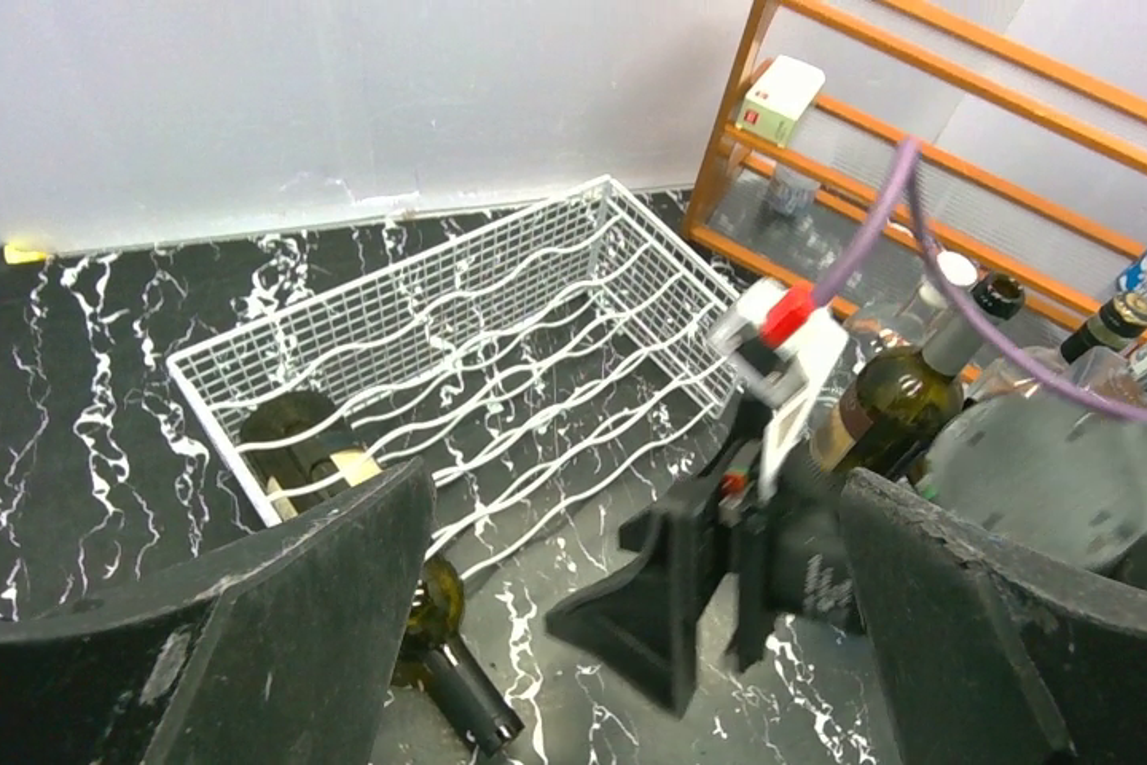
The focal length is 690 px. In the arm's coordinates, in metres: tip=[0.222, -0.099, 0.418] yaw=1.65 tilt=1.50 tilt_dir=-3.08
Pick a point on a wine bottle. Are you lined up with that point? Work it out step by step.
Wine bottle: pixel (1125, 314)
Spot straight below the gripper: (516, 739)
Offset right in the image ≈ 0.347 m
Offset up in the image ≈ 0.222 m
Image right, in the arm's axes = (cos(yaw), sin(yaw)) = (cos(1.65), sin(1.65)) = (-0.079, 0.997)
Image up, in the arm's axes = (-sin(yaw), cos(yaw)) = (-0.997, -0.079)
Move = offset right * image right + offset up * image up = 0.347 * (-0.079, 0.997) + 0.222 * (-0.997, -0.079) = (-0.249, 0.328) m
Goal = tip + move = (0.222, -0.099) + (-0.249, 0.328) = (-0.027, 0.229) m
Length of the move = sqrt((-0.249)^2 + 0.328^2) = 0.412 m
Lined up (within 0.02 m)? 0.412 >= 0.02, so no
